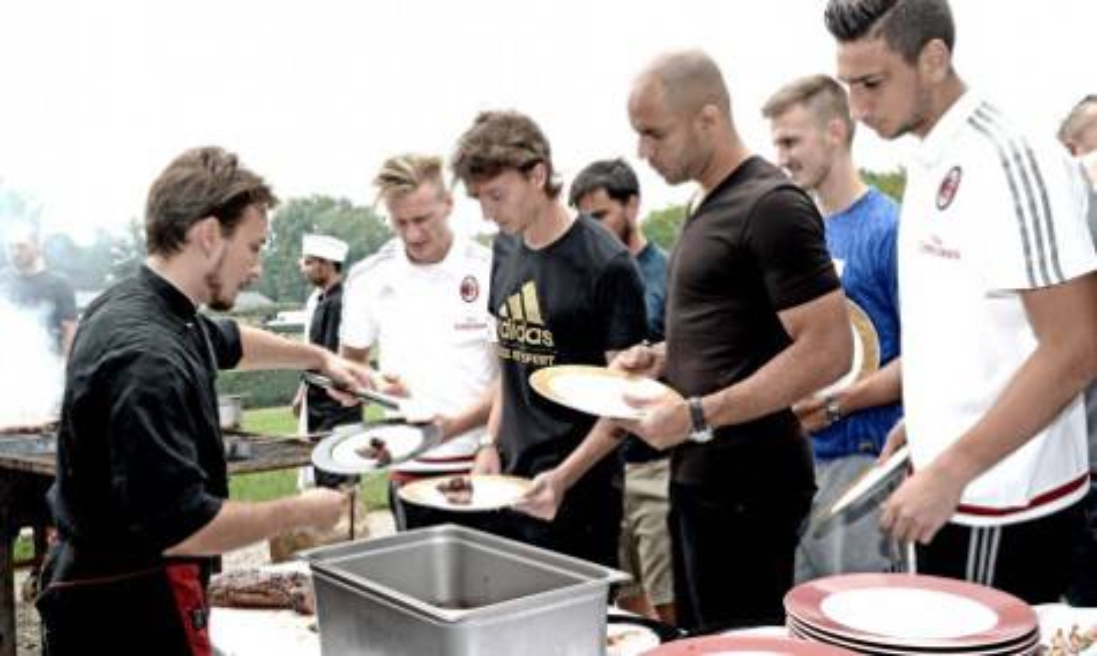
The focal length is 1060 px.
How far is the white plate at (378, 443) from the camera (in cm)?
161.9
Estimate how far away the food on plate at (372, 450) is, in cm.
159.7
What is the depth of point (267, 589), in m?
1.765
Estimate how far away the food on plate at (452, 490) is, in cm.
190.5
